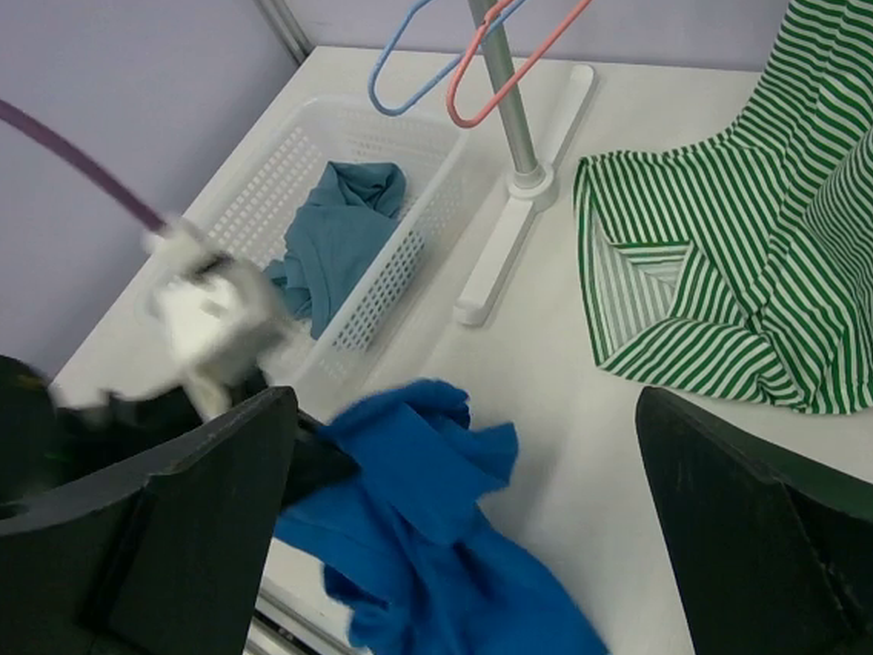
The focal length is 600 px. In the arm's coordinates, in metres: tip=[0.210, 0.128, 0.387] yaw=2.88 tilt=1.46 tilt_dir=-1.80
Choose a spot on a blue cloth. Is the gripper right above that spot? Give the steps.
Blue cloth: pixel (451, 600)
Where the gripper would land: (624, 608)
Gap right in the picture: about -0.105 m
Gap up in the picture: about -0.001 m
Picture right, in the arm's axes = (cos(yaw), sin(yaw)) = (cos(2.88), sin(2.88)) = (-0.966, 0.259)
Picture up, in the arm's axes = (-sin(yaw), cos(yaw)) = (-0.259, -0.966)
Move = gap right * picture right + gap up * picture up = -0.105 * (-0.966, 0.259) + (-0.001) * (-0.259, -0.966) = (0.102, -0.026) m
New position = tip + move = (0.210, 0.128) + (0.102, -0.026) = (0.312, 0.102) m
Length of the move = sqrt(0.102^2 + (-0.026)^2) = 0.105 m
Lined up (within 0.02 m)? 0.105 >= 0.02, so no
